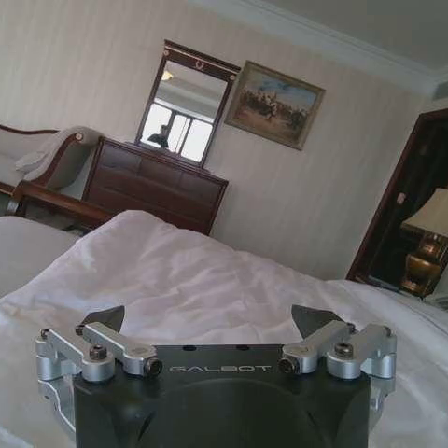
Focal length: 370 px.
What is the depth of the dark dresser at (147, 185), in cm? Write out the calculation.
Actual size ~ 113.0 cm
Opposite edges: (90, 170), (218, 205)
Size in pixels = sqrt((218 - 90)**2 + (205 - 170)**2) = 133 px
Distance from the camera = focal length * actual size / size in pixels = 370 * 113.0 / 133 = 314.4 cm
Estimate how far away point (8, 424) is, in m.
0.34
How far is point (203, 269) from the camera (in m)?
1.16
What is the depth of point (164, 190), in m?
3.15
